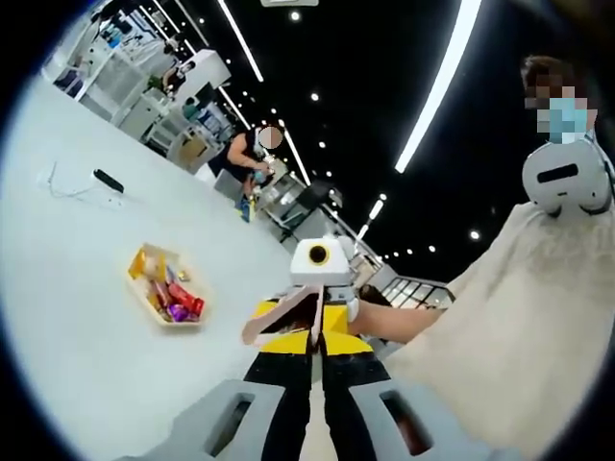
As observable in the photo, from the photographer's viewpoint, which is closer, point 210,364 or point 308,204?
point 210,364

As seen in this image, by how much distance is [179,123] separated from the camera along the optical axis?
2.120 metres

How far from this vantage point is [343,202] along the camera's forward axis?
5892 mm

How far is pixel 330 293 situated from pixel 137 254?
357mm

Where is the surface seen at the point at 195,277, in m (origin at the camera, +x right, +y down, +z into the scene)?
(-0.284, 0.100, 0.432)

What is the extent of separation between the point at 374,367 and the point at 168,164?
1.206m

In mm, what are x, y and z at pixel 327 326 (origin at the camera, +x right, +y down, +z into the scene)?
(11, 64, 136)

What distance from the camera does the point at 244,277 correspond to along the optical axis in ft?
2.376

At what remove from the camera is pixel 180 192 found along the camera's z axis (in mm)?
763

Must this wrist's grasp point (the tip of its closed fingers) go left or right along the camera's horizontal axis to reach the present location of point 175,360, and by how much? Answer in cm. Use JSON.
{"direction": "left", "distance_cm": 21.7}

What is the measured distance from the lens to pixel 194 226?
671 mm

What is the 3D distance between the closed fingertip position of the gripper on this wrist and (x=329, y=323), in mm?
25

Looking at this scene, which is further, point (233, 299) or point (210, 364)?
point (233, 299)

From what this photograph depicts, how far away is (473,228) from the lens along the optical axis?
2649 millimetres

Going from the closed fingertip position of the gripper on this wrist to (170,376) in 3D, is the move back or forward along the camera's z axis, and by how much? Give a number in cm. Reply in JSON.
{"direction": "forward", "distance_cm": 6.8}

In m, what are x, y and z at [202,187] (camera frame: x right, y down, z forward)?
(-0.688, -0.302, 1.121)

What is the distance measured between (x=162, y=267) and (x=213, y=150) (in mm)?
4610

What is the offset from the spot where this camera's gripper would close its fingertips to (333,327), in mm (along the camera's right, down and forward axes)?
(18, 16, 12)

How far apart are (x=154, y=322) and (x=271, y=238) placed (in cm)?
154.4

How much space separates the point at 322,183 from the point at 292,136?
3.581m

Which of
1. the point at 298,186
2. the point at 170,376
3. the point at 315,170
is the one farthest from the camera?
the point at 315,170

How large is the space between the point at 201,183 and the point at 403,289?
5.667 meters

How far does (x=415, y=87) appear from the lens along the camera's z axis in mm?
1732

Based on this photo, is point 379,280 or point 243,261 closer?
point 243,261

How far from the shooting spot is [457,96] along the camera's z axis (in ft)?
4.367

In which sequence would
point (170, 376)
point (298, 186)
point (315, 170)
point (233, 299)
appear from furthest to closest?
1. point (315, 170)
2. point (298, 186)
3. point (233, 299)
4. point (170, 376)

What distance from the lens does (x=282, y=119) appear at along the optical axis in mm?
4739
